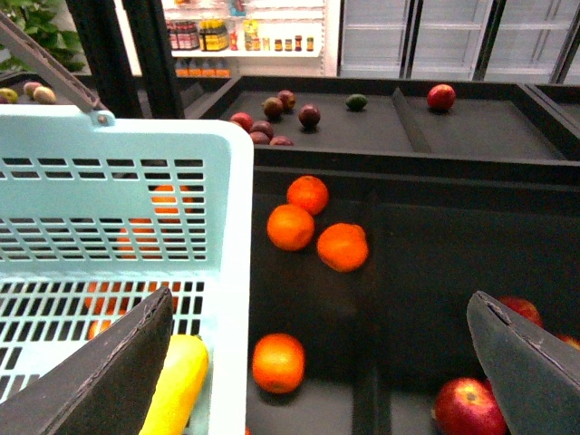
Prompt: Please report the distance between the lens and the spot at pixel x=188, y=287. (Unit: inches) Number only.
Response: 16.7

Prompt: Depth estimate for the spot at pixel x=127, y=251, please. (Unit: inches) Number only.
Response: 16.1

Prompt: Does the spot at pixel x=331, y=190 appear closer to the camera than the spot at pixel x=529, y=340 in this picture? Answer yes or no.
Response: No

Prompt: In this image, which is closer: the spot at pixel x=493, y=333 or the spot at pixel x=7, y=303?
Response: spot at pixel x=493, y=333

